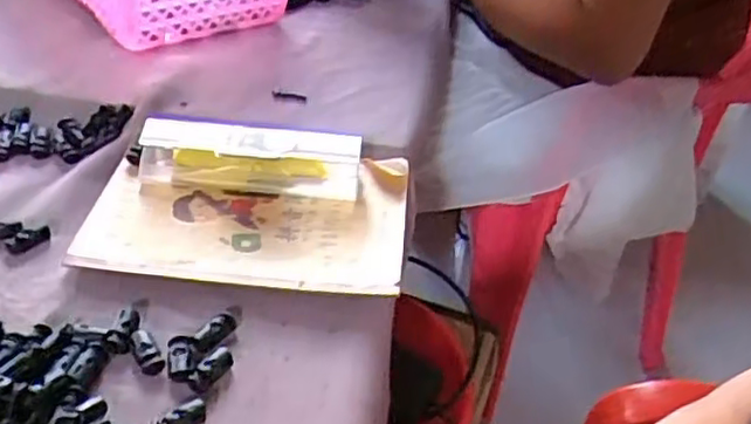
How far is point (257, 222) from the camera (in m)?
0.507
